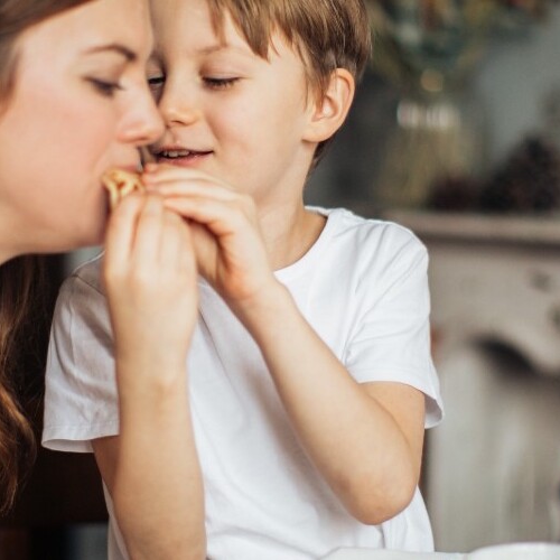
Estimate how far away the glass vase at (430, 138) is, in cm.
293.6
